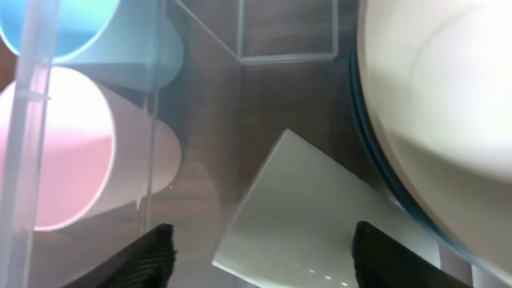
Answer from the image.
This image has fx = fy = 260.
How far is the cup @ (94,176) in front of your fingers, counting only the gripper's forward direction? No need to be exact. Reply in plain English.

That'd be 29 mm.

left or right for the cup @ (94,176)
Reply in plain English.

Confirmed: left.

